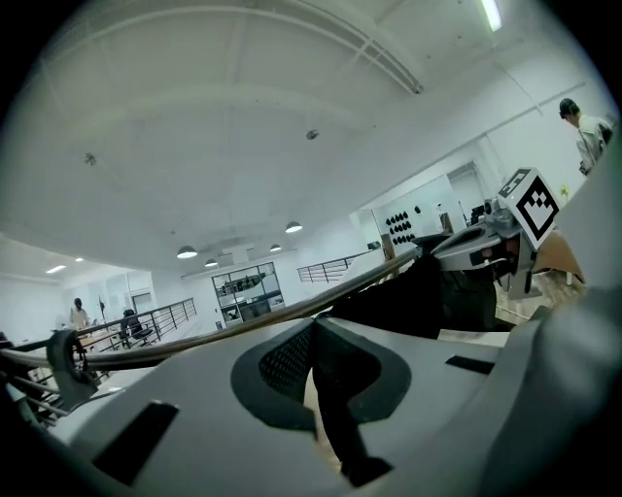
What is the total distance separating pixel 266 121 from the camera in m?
1.897

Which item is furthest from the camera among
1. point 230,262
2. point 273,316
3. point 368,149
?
point 230,262

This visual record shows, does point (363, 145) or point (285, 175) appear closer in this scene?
point (363, 145)

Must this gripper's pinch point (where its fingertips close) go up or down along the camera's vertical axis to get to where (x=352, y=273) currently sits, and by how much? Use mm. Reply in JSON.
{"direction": "down", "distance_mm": 429}

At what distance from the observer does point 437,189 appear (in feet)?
10.875

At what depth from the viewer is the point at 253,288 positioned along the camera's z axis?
6674mm

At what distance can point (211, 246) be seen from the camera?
5.194 m

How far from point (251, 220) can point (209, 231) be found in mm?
1456

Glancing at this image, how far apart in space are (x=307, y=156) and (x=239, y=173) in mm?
1521

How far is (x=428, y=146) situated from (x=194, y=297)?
8.945 m

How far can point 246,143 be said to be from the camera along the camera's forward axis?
2.155 meters

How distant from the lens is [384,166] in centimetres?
270.1

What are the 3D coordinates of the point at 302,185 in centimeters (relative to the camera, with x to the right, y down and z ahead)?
(-27.0, -173.4, 393.1)

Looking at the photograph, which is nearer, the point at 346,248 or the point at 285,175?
the point at 285,175

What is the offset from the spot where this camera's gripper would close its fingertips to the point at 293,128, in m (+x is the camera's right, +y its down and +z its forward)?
(-0.349, -2.159, 2.058)

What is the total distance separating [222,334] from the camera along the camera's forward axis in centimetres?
46.3

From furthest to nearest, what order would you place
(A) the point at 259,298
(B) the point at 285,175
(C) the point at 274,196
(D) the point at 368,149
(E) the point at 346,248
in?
(A) the point at 259,298
(E) the point at 346,248
(C) the point at 274,196
(B) the point at 285,175
(D) the point at 368,149

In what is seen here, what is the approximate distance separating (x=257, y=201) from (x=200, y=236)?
2.379m

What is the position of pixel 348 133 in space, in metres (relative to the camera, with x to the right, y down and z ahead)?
(0.747, -2.379, 2.562)

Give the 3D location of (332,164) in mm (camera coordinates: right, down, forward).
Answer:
(520, -2123, 3437)

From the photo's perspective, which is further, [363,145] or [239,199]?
[239,199]

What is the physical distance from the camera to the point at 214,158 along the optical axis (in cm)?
216.1

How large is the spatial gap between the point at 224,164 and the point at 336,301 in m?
3.120

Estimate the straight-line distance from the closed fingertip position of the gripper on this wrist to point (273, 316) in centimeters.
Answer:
54.6

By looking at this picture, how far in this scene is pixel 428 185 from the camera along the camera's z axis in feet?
11.532

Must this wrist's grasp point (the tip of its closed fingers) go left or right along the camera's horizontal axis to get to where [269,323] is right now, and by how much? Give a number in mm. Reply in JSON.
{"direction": "left", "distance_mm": 181}

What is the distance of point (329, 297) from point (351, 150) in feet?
11.881
